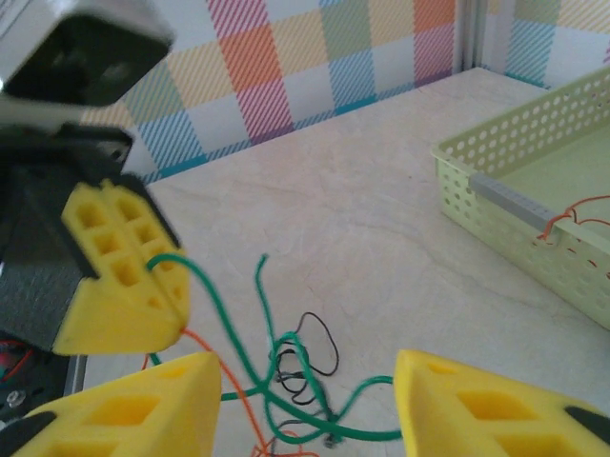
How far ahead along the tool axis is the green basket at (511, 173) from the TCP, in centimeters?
Around 35 centimeters
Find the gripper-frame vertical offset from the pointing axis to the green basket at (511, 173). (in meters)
Down: 0.06 meters
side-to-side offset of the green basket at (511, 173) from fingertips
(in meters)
Right: 0.24 meters
